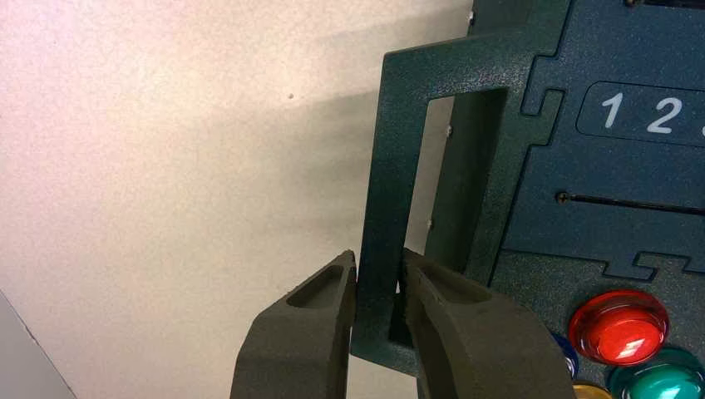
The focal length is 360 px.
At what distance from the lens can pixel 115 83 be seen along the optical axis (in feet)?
0.646

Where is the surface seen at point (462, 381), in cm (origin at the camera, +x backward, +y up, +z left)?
(-7.2, -3.6, -2.2)

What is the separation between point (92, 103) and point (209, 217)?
91 millimetres

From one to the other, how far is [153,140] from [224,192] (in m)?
0.050

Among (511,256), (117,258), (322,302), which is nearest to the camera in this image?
(322,302)

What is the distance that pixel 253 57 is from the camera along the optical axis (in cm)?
18.5

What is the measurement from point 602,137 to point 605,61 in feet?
0.071

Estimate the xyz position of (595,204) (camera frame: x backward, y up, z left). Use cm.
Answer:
(-11.5, 0.0, -7.9)

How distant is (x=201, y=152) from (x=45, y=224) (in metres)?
0.132

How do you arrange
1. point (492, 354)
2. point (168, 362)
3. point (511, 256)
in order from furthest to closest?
point (168, 362)
point (511, 256)
point (492, 354)

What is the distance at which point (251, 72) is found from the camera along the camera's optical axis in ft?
0.616

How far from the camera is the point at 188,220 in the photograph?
0.751 ft

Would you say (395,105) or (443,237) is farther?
(443,237)

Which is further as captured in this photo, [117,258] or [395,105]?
[117,258]

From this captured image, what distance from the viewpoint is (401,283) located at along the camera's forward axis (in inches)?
5.04

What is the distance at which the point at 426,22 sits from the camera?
17.1 cm

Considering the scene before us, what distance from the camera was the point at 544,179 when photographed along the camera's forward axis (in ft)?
0.372

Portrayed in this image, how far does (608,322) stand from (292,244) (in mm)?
166

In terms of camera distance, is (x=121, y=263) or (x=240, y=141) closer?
(x=240, y=141)

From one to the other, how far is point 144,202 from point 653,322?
0.853ft

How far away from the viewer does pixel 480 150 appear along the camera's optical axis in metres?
0.125

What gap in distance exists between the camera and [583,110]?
0.105 meters

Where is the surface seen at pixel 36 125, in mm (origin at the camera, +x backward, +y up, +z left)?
(-212, 46, 187)
